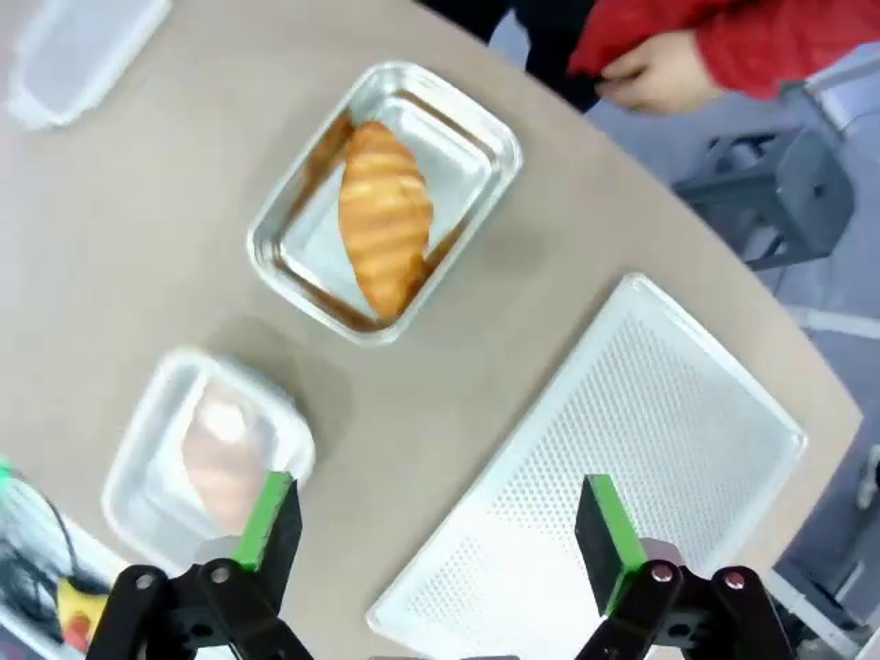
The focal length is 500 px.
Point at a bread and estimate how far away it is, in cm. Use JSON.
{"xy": [387, 212], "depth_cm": 33.4}
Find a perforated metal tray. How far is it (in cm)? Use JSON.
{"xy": [649, 406], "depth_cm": 42.3}
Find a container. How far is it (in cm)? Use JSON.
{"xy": [202, 398], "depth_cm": 37.8}
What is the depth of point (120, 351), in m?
0.376
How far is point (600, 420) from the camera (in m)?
0.420
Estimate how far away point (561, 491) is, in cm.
42.6
